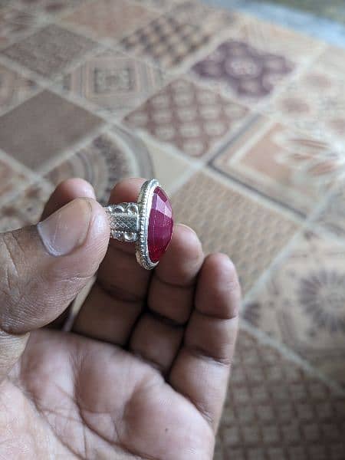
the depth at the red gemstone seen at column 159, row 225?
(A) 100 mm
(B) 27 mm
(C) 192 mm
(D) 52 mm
C
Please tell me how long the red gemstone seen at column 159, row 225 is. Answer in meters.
0.019 m
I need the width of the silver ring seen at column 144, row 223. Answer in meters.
0.022 m
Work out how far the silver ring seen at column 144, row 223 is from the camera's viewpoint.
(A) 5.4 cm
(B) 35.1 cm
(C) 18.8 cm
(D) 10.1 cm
C
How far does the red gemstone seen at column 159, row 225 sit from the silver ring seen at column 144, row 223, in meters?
0.006 m
